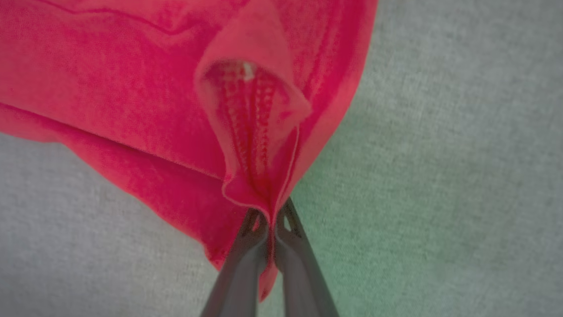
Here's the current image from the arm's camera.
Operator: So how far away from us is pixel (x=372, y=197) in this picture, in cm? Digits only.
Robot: 10.5
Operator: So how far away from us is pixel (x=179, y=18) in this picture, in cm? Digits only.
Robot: 9.0
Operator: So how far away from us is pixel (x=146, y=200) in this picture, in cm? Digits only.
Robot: 10.0
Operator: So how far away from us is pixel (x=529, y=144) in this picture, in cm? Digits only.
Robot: 10.3
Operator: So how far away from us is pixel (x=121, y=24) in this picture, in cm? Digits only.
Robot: 9.1
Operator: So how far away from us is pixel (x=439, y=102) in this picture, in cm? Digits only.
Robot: 10.1
